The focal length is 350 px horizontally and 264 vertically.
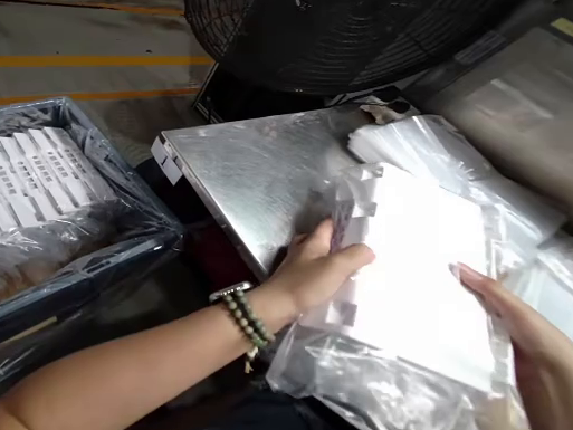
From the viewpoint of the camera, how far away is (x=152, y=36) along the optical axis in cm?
159.6

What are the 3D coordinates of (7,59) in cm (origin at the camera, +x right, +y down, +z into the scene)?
(-107.5, -77.6, 105.7)

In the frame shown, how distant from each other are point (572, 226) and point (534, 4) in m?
0.461

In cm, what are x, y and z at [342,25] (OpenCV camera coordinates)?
(9.9, -41.6, 53.7)

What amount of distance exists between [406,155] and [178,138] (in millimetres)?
339

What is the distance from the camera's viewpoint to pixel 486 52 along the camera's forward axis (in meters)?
0.588

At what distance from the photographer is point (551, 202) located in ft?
2.201

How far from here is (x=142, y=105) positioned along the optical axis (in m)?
1.515

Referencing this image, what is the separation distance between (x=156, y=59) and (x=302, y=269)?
1.667 meters

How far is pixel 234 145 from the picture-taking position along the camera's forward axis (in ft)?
1.559

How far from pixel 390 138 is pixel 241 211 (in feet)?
0.971

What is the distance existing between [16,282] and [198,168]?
42.9 centimetres

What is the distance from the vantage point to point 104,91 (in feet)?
4.550

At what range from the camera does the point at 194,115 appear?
152.2 centimetres

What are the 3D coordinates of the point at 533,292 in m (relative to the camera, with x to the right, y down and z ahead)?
(0.303, 0.119, 0.550)

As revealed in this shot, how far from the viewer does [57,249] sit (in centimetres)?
54.6

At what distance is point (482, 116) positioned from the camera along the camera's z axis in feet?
2.170

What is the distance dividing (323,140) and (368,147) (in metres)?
0.071
